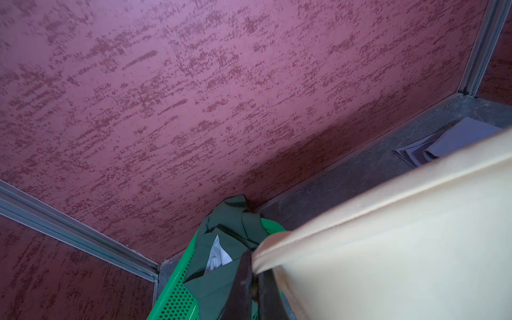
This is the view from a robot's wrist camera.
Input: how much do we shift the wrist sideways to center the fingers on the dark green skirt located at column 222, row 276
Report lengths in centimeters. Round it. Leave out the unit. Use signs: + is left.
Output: 7
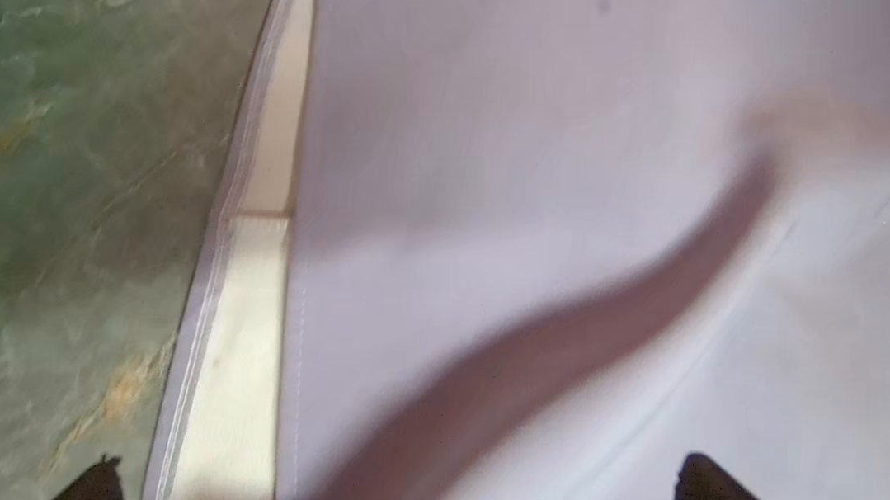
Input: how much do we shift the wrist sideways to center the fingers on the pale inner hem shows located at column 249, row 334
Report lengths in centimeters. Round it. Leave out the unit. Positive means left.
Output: 6
